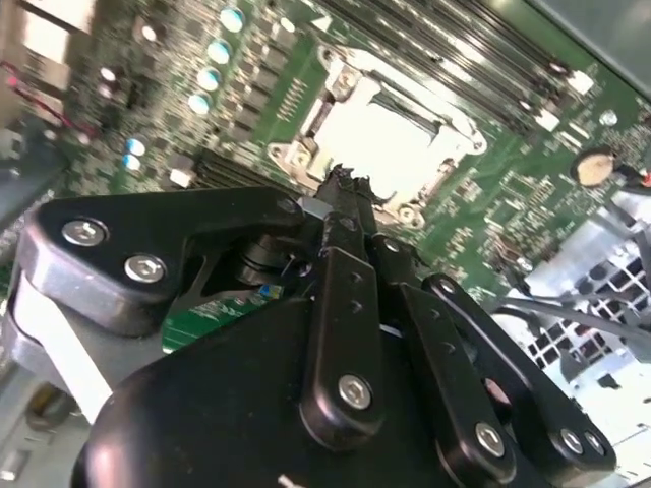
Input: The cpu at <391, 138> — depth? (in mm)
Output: 207 millimeters, roughly.
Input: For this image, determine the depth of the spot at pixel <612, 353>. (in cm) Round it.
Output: 22 centimeters or so.
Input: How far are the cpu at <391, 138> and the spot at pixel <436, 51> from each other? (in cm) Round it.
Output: roughly 5 centimeters
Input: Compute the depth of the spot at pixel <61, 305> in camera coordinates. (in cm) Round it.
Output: Depth: 7 centimeters.
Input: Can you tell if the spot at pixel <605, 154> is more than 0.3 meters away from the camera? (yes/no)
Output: no
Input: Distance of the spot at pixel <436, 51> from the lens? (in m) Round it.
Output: That's 0.19 meters.
